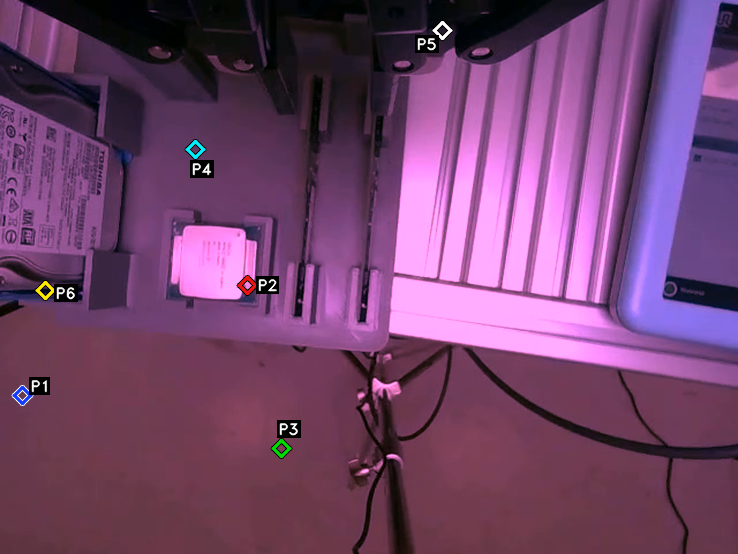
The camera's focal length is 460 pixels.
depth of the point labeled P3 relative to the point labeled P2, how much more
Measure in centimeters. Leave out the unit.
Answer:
87.3
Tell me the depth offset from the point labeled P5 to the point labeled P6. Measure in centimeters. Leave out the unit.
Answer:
13.2
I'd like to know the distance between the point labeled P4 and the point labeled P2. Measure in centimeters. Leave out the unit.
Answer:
9.2
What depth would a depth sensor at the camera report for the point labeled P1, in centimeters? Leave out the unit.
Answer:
115.2
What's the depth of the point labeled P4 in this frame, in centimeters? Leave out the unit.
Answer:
27.9
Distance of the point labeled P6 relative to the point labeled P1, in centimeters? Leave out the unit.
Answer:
122.1
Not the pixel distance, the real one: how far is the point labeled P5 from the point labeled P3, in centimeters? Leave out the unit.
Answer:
118.0
